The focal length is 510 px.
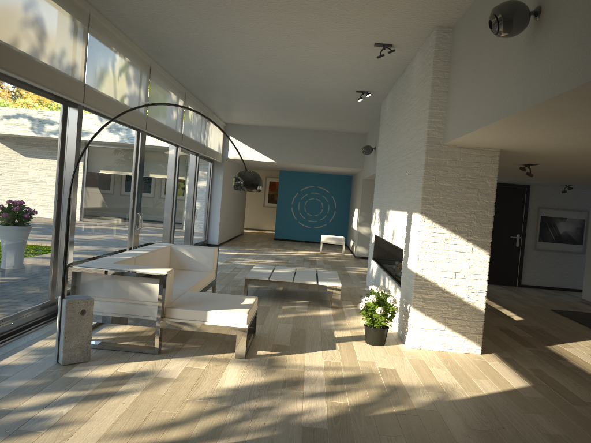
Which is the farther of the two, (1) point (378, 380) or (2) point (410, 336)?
(2) point (410, 336)

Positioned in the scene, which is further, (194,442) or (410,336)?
(410,336)

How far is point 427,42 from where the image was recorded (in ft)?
16.7

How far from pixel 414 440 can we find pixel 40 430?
2.05 metres

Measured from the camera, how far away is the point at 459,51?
4480 mm

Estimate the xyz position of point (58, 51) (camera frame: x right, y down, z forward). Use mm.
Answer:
(-2063, -1419, 4445)

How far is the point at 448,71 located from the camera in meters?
4.80

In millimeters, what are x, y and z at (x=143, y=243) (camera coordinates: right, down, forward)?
(-2190, 407, 7370)

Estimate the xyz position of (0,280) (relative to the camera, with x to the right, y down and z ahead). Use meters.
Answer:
(-2.39, 0.53, 4.14)

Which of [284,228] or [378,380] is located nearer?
[378,380]

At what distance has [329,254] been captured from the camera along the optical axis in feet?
43.0

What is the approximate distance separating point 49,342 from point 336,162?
9.17 metres

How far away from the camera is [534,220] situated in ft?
31.9

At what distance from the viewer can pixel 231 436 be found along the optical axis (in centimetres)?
281

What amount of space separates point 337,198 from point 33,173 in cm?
1205

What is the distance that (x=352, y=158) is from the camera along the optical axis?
41.0 ft

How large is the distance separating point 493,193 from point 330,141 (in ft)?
26.0

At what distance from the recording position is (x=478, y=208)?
4.81 m

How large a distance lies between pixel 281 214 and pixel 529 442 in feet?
43.4

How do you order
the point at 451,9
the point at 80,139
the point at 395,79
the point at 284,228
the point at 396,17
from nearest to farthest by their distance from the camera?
the point at 451,9
the point at 396,17
the point at 80,139
the point at 395,79
the point at 284,228

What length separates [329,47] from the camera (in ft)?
18.8

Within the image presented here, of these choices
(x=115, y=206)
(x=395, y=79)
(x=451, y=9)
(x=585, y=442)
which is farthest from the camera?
(x=395, y=79)

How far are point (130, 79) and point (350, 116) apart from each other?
4.99m
